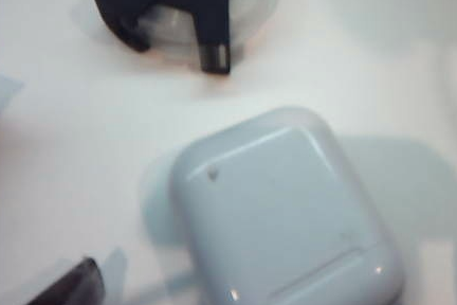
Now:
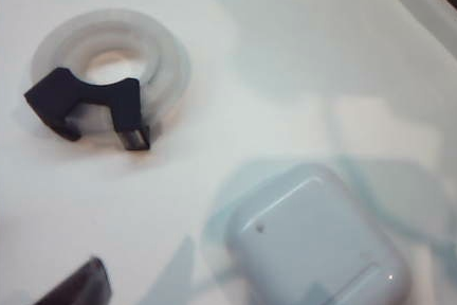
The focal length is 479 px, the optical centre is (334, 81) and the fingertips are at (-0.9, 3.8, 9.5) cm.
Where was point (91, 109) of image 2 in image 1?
[169, 14]
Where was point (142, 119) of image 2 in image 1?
[229, 34]
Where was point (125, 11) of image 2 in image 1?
out of view
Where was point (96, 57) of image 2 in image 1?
out of view
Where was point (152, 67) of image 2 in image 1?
out of view
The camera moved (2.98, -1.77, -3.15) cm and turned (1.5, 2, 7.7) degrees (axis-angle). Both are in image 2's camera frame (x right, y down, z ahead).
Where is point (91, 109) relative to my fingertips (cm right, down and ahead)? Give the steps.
In image 1: (169, 14)
Lens distortion: small
Corrected for the turn = (169, 14) rotated by (-1.5, -2, -7.7) degrees = (144, 50)
Shift in y = 50 − 109 = -59 px
Pixels from centre = 50 − 81 = -31 px
Depth = (focal length × move down − pixels from centre × move ahead) ÷ shift = (479 × (-1.77) − (-31) × (-3.15)) ÷ (-59) = (-847.83 − 97.65) ÷ (-59) = -945.48 ÷ (-59) = 16.0 cm
Right of the camera = (x − centre x) × depth ÷ focal length = (91 − 334) × 16.0 ÷ 479 = -8.1 cm
Down from the camera = (y − centre y) × depth ÷ focal length = (109 − 81) × 16.0 ÷ 479 = 0.9 cm
From the fingertips = (right, down, depth) − fingertips = (-8.1, 0.9, 16.0) − (-0.9, 3.8, 9.5) = (-7.2, -2.9, 6.5) cm
Between the fingers? no
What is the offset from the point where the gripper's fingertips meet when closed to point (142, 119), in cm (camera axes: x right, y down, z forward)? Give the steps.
In image 1: (229, 34)
Lens distortion: small
Corrected for the turn = (229, 34) rotated by (-1.5, -2, -7.7) degrees = (207, 62)
Shift in x = 207 − 142 = 65 px
Pixels from centre = 207 − 334 = -127 px
Depth = (focal length × move right − pixels from centre × move ahead) ÷ shift = (479 × 2.98 − (-127) × (-3.15)) ÷ 65 = (1427.42 − 400.05) ÷ 65 = 1027.37 ÷ 65 = 15.8 cm
Right of the camera = (x − centre x) × depth ÷ focal length = (142 − 334) × 15.8 ÷ 479 = -6.3 cm
Down from the camera = (y − centre y) × depth ÷ focal length = (119 − 81) × 15.8 ÷ 479 = 1.3 cm
From the fingertips = (right, down, depth) − fingertips = (-6.3, 1.3, 15.8) − (-0.9, 3.8, 9.5) = (-5.4, -2.5, 6.3) cm
Between the fingers? no
